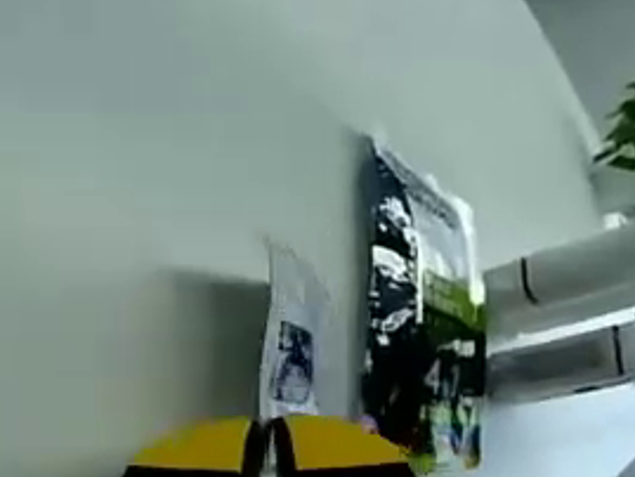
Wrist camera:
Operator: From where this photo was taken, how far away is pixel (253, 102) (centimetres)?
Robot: 18.4 centimetres
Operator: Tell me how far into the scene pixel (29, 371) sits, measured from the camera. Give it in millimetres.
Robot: 99 millimetres
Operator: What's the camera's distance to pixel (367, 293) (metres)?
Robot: 0.203 metres
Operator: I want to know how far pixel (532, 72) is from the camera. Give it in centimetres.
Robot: 75.8 centimetres
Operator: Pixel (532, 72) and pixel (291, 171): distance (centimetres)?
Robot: 72.7 centimetres
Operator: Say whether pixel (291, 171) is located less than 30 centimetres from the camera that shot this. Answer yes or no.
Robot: yes
